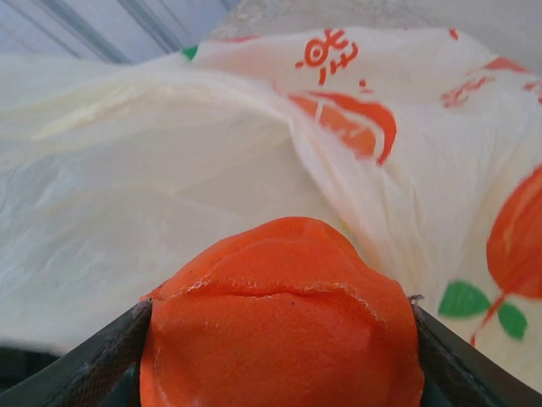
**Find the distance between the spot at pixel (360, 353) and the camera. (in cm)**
About 7.0 centimeters from the camera.

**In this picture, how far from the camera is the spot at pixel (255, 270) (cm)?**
7.9 centimeters.

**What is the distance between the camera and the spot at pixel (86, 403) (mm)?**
Around 62 millimeters.

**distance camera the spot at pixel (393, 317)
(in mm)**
Somewhere near 75 millimeters.

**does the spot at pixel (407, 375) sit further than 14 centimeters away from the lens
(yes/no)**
no

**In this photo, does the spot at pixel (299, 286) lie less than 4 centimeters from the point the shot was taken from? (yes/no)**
no

